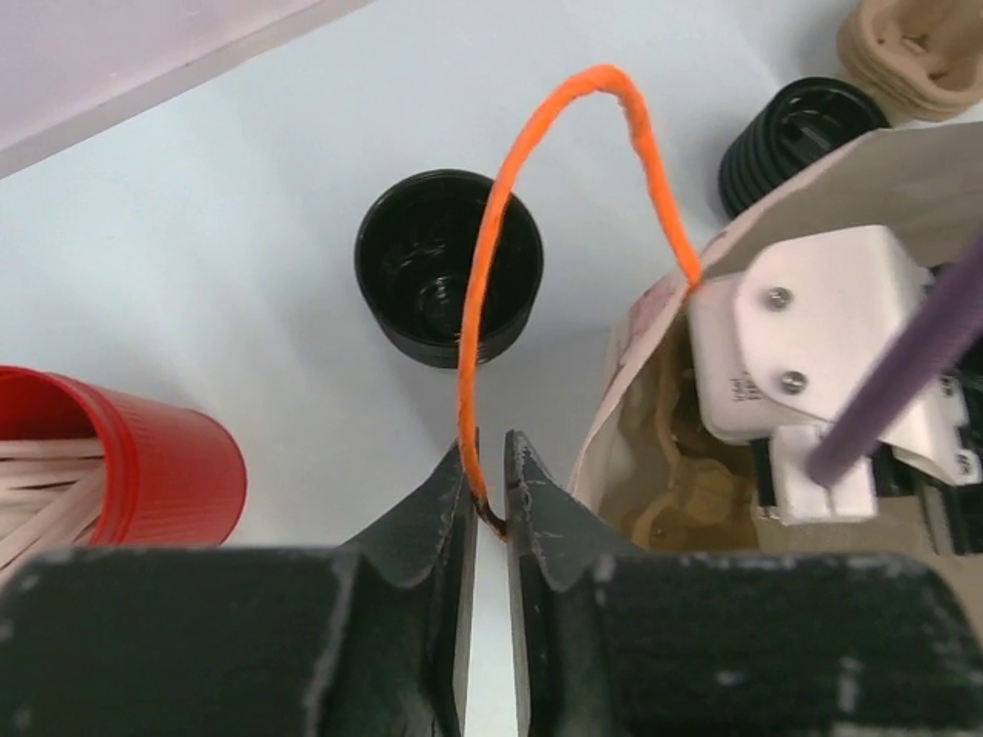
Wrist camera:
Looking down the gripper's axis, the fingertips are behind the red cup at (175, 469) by 7 centimeters.
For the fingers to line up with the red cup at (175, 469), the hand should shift 16 centimeters left.
